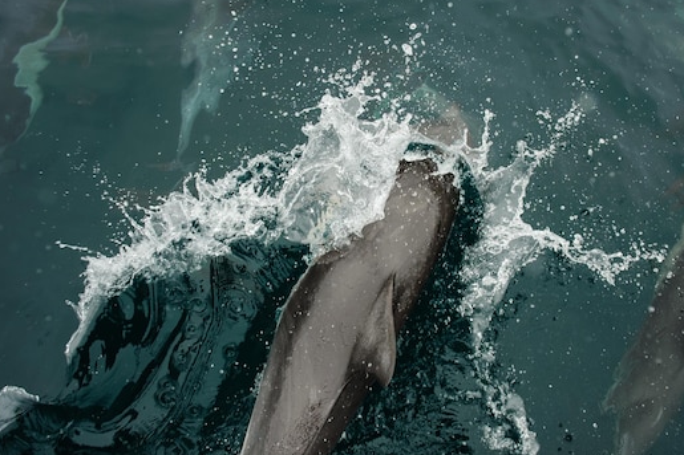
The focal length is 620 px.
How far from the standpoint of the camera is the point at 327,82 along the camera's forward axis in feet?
25.1

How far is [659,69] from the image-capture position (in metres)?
8.71

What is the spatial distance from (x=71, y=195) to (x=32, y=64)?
220cm

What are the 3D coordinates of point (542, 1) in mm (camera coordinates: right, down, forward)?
(2929, -3295, 8965)

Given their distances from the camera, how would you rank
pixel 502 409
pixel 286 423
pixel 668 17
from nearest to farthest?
pixel 286 423, pixel 502 409, pixel 668 17

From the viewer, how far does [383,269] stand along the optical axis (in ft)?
19.1

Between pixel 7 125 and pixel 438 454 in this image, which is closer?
pixel 438 454

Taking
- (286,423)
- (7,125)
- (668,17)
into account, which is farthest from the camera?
(668,17)

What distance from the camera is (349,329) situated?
17.8ft

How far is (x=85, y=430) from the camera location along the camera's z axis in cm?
565

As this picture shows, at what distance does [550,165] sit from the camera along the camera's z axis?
7548 mm

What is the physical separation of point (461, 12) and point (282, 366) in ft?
18.8

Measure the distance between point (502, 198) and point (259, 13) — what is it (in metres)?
4.09

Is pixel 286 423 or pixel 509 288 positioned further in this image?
pixel 509 288

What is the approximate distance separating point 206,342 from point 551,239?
4.01m

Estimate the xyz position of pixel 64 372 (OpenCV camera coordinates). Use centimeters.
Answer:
(-264, 138, 591)

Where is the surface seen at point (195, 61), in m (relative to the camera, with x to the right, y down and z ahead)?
(-1.86, -2.12, 7.94)

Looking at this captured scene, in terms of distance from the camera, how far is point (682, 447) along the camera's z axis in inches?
247

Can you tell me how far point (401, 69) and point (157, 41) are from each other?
127 inches

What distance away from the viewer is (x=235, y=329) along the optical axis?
245 inches

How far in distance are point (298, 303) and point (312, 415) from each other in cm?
112

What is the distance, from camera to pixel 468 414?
604cm
